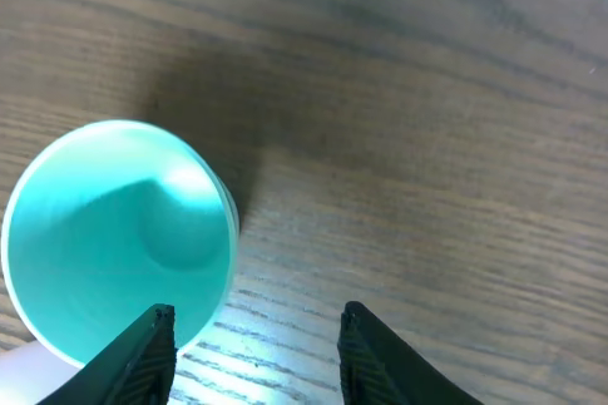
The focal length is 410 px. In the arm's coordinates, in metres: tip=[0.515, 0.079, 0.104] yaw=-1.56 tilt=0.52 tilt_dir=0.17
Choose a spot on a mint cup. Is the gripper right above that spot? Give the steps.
Mint cup: at (120, 223)
Spot straight below the gripper: (264, 258)
Error right in the picture ≈ -0.066 m
Error up in the picture ≈ 0.018 m
Picture right, in the arm's axes = (cos(yaw), sin(yaw)) = (cos(-1.56), sin(-1.56)) = (0.011, -1.000)
Picture up, in the arm's axes = (-sin(yaw), cos(yaw)) = (1.000, 0.011)
Move = error right · picture right + error up · picture up = -0.066 · (0.011, -1.000) + 0.018 · (1.000, 0.011) = (0.017, 0.066) m
Target = tip + move = (0.515, 0.079) + (0.017, 0.066) = (0.532, 0.145) m
Distance to move = √(0.017² + 0.066²) = 0.068 m
Lined up (within 0.02 m)? 0.068 ≥ 0.02, so no
